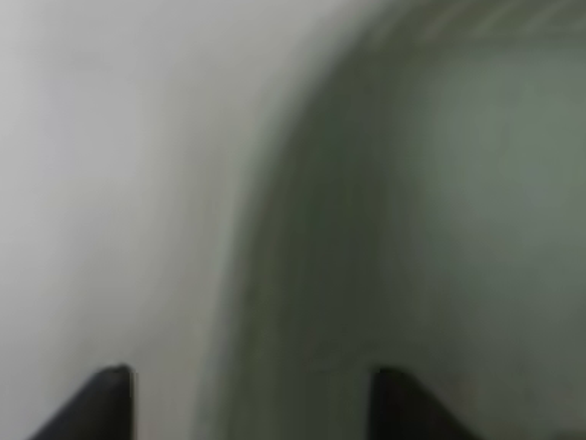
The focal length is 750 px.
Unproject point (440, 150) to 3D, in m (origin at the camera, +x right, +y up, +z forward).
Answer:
(0.033, 0.016, 0.173)

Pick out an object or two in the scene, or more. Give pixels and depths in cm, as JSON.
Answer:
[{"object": "blurred basket wall", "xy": [280, 342], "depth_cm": 17.6}]

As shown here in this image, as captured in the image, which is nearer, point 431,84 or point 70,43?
point 70,43

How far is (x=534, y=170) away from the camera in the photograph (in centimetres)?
17.7

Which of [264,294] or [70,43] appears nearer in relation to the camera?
[70,43]

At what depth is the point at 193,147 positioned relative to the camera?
159 millimetres

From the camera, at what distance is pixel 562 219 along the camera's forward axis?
0.179 meters

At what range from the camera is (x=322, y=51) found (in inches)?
6.48

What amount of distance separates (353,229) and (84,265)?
61 millimetres

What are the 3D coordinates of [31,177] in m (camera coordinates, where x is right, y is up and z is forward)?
(-0.054, 0.009, 0.153)

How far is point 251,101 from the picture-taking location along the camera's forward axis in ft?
0.528

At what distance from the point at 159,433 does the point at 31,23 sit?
9.5cm

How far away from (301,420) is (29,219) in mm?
78

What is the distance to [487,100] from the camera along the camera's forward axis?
17.2 cm

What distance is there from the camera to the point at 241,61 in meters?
0.158

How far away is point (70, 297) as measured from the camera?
0.526ft

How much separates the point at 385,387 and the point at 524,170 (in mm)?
85

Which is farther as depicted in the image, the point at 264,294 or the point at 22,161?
the point at 264,294
